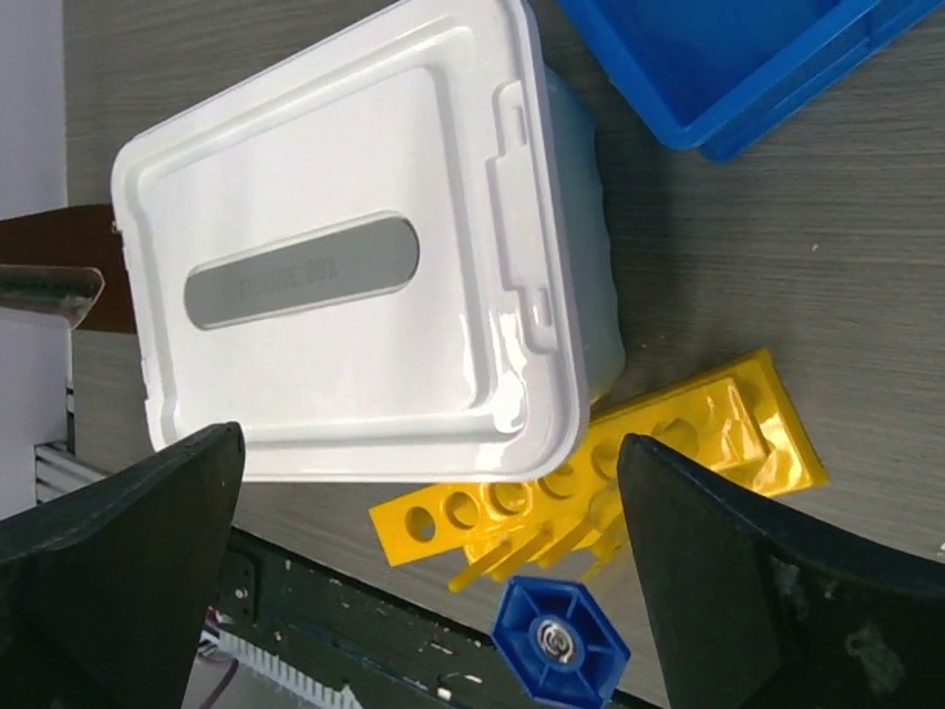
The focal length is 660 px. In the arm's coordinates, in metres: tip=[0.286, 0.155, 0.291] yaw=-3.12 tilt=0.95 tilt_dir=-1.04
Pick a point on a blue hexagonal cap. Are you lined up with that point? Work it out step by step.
Blue hexagonal cap: at (555, 634)
Where the gripper would land, going straight down: (705, 364)
Error right in the image ≈ -0.013 m
Error up in the image ≈ -0.093 m
Image right, in the arm's axes = (cos(yaw), sin(yaw)) = (cos(-3.12), sin(-3.12)) = (-1.000, -0.022)
Image up, in the arm's axes = (-sin(yaw), cos(yaw)) = (0.022, -1.000)
Move = error right * image right + error up * image up = -0.013 * (-1.000, -0.022) + (-0.093) * (0.022, -1.000) = (0.011, 0.093) m
Target = tip + move = (0.286, 0.155) + (0.011, 0.093) = (0.297, 0.248) m
Length of the move = sqrt(0.011^2 + 0.093^2) = 0.094 m
Lined up (within 0.02 m)? 0.094 >= 0.02, so no
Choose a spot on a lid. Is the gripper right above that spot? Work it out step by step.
Lid: at (337, 213)
Where the gripper would land, going straight down: (705, 364)
Error right in the image ≈ -0.134 m
Error up in the image ≈ 0.076 m
Image right, in the arm's axes = (cos(yaw), sin(yaw)) = (cos(-3.12), sin(-3.12)) = (-1.000, -0.022)
Image up, in the arm's axes = (-sin(yaw), cos(yaw)) = (0.022, -1.000)
Move = error right * image right + error up * image up = -0.134 * (-1.000, -0.022) + 0.076 * (0.022, -1.000) = (0.136, -0.073) m
Target = tip + move = (0.286, 0.155) + (0.136, -0.073) = (0.422, 0.082) m
Length of the move = sqrt(0.136^2 + (-0.073)^2) = 0.154 m
Lined up (within 0.02 m)? 0.154 >= 0.02, so no
